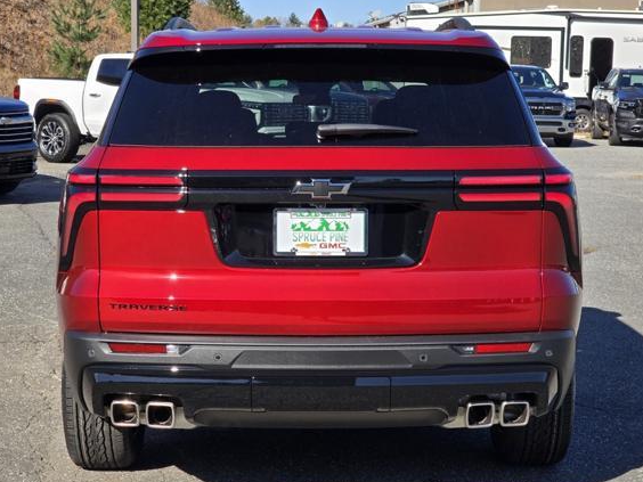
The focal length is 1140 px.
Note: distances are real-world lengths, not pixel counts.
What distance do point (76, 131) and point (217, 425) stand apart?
51.0 feet

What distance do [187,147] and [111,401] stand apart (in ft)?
3.15

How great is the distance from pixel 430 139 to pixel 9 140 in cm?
1059

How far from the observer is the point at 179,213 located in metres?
3.95

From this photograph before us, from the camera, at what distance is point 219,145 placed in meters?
4.07

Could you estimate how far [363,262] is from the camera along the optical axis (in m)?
3.98

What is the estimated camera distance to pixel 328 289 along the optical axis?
3.92m

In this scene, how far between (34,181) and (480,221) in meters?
13.5

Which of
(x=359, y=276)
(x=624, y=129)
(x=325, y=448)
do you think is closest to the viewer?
(x=359, y=276)

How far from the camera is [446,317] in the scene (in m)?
3.95

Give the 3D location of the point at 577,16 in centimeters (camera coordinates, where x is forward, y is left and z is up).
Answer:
(3019, -677, 594)

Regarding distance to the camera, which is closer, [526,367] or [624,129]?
[526,367]

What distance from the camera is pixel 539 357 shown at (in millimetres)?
4055

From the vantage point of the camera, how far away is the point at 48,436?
524 centimetres

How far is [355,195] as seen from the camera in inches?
155

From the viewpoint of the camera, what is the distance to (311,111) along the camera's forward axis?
169 inches

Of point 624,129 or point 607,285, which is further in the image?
point 624,129

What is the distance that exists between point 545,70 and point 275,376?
2553 cm

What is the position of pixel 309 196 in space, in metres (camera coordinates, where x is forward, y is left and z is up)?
(3.93, 0.04, 0.15)

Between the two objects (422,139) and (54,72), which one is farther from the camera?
(54,72)

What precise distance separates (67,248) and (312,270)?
2.95ft

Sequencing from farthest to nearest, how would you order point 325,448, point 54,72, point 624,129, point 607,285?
point 54,72, point 624,129, point 607,285, point 325,448

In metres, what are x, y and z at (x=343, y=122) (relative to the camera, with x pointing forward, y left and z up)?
(4.20, -0.08, 0.44)
